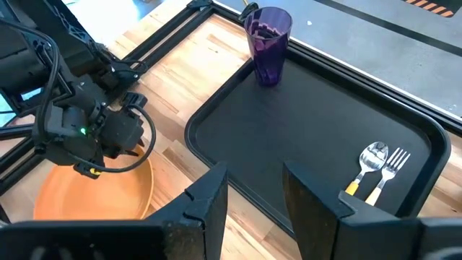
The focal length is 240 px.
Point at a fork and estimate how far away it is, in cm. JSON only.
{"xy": [387, 173], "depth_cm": 44.2}
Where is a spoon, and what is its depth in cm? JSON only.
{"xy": [367, 165], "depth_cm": 45.3}
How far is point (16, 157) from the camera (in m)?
0.564
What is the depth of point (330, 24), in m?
1.759
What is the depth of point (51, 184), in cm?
50.6
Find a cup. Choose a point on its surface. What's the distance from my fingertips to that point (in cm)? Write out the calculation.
Where the fingertips would meet: at (257, 171), depth ~ 10.9 cm
Cup: at (268, 44), depth ~ 44.4 cm
Ahead = object depth - fingertip depth = 44.4 - 10.9 = 33.5 cm
Right of the fingertips ~ 5.5 cm
Down from the fingertips ~ -18.3 cm
Straight-line distance = sqrt(ahead**2 + right**2 + down**2) = sqrt(33.5**2 + 5.5**2 + (-18.3)**2) = 38.6 cm
